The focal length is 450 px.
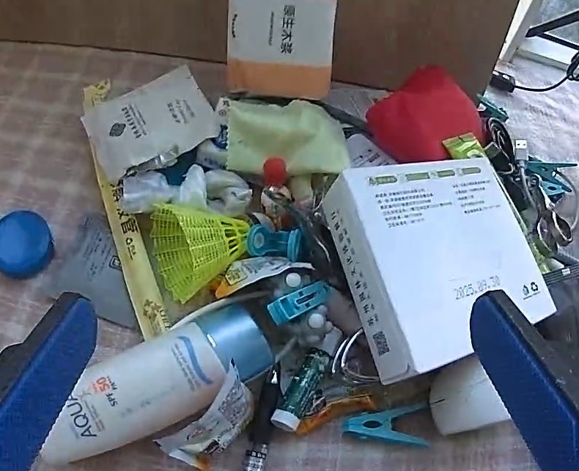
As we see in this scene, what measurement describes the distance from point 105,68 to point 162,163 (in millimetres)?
159

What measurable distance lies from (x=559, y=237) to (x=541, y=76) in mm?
289

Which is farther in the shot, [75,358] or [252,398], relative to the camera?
[252,398]

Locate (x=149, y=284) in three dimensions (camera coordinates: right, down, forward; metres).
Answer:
(-0.086, 0.032, 0.270)

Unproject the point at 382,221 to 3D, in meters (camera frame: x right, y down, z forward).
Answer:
(0.050, -0.007, 0.240)

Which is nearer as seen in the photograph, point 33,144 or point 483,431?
point 483,431

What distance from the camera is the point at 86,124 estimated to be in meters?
0.313

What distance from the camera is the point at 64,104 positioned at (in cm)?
34.9

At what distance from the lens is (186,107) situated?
0.322m

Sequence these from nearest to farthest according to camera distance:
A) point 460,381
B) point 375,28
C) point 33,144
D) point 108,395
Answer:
point 108,395
point 460,381
point 33,144
point 375,28

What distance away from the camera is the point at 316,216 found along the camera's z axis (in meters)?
0.284

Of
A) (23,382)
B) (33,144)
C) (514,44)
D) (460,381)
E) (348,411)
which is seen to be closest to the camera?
(23,382)

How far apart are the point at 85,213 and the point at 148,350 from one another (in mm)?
127

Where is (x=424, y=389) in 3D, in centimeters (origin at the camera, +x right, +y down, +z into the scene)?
(8.6, 10.1, 27.1)

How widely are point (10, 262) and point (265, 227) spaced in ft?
0.565

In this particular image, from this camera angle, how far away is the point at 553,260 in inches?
12.93

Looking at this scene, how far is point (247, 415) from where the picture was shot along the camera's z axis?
0.236 m

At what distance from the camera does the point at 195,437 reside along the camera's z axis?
210mm

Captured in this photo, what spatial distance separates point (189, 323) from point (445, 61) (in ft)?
1.092

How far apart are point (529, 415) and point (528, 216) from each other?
0.325 metres

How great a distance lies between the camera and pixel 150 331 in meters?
0.261

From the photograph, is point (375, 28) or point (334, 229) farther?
point (375, 28)

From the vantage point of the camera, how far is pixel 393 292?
0.222m
